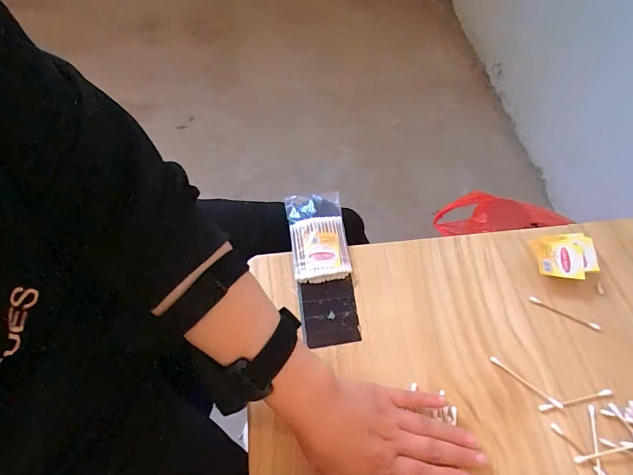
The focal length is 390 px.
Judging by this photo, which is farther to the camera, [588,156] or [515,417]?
[588,156]

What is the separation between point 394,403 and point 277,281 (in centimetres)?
17.2

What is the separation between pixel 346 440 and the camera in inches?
12.05

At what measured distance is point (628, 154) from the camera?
1109mm

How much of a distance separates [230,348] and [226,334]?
0.01 meters

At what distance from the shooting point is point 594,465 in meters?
0.34

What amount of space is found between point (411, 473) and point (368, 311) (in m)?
0.15

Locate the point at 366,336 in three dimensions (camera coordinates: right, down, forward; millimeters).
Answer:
(52, 103, 399)

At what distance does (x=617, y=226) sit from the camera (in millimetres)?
467

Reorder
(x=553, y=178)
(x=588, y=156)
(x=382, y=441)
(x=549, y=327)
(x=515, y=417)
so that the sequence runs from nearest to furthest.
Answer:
(x=382, y=441) < (x=515, y=417) < (x=549, y=327) < (x=588, y=156) < (x=553, y=178)

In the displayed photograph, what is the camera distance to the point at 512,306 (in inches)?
16.51

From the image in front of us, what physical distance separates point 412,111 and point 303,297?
1122 millimetres

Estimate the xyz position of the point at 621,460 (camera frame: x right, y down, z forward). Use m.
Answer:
(0.272, 0.199, 0.344)

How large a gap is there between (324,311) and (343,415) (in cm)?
12.4

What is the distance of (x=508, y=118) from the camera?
4.180 ft

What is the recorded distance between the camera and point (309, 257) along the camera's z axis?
43.0 centimetres

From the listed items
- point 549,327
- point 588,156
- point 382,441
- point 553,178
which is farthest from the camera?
point 553,178

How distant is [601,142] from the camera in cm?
112.0

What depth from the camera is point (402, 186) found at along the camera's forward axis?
1194 mm

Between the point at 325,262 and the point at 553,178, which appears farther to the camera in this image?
the point at 553,178

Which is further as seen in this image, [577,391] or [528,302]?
[528,302]

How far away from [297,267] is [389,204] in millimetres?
791

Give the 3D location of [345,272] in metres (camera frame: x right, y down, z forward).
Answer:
(0.032, 0.038, 0.428)
